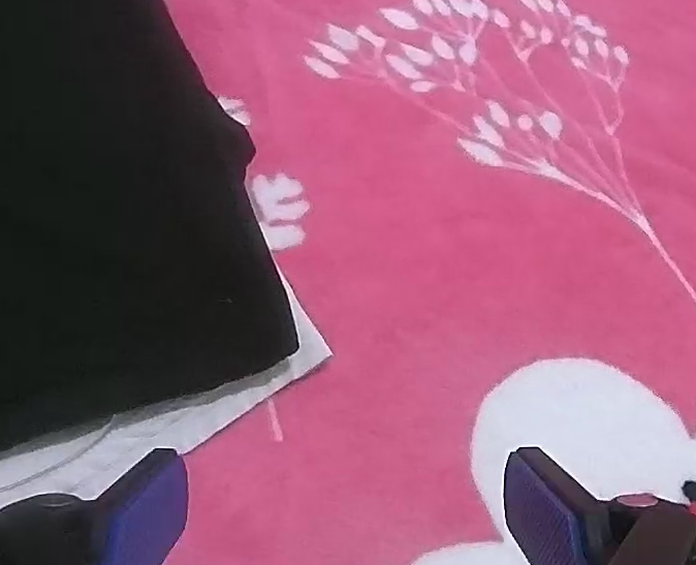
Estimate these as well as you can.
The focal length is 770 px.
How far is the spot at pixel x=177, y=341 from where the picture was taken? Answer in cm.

26.0

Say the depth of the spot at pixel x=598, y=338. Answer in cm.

32.7

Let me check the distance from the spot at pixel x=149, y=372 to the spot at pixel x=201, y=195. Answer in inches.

2.6

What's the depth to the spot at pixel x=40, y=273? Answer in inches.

10.1

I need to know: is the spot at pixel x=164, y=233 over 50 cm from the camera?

no

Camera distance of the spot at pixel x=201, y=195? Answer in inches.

10.8

